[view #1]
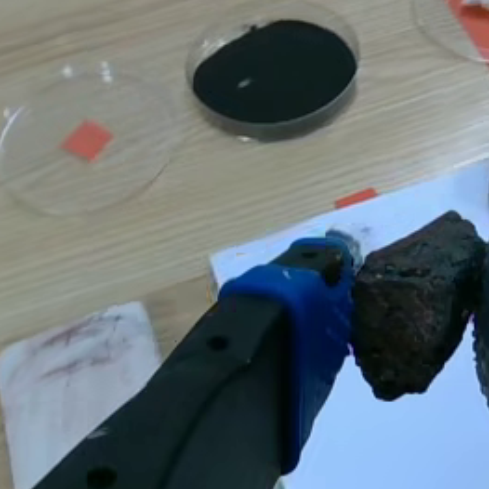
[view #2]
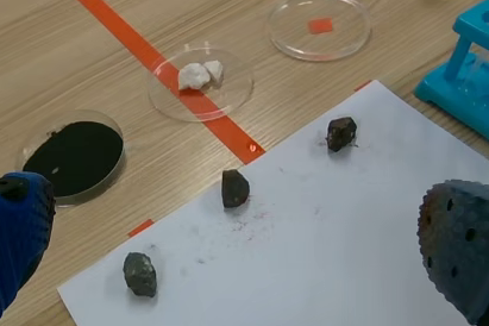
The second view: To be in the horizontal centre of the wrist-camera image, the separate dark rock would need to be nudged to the right.
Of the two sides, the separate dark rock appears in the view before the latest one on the right.
